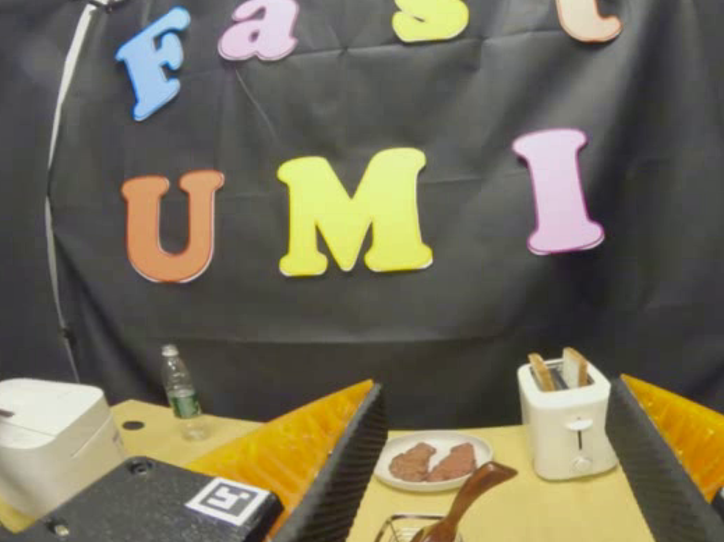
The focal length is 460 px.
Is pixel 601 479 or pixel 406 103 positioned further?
pixel 406 103

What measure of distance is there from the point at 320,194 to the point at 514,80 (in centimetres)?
58.2

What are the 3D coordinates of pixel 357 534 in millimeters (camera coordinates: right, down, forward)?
(-40, 433, 544)

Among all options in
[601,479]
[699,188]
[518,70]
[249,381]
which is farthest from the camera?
[249,381]

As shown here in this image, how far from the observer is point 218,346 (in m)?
1.139

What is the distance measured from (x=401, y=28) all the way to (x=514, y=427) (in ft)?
3.758

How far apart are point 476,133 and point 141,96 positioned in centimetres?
104.8

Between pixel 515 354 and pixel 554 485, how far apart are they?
0.458 m

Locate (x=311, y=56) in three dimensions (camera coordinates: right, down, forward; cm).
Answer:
(-17.1, -64.6, 108.9)

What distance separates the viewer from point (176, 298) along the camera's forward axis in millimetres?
1160

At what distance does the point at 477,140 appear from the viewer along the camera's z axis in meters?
0.998

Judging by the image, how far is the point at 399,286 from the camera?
1047 mm

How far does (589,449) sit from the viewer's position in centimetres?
55.3

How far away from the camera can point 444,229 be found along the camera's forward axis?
3.363ft

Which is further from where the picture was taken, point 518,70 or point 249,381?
point 249,381

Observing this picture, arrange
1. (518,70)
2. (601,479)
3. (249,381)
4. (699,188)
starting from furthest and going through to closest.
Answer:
(249,381), (518,70), (699,188), (601,479)

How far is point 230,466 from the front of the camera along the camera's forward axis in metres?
0.107

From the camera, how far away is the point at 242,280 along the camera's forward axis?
1.132 m

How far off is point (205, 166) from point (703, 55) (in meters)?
1.406

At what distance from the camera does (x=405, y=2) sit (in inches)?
40.46

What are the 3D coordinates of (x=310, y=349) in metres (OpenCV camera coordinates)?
(-0.134, 0.219, 1.093)

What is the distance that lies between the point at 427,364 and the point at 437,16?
40.61 inches

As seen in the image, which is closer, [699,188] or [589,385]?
[589,385]
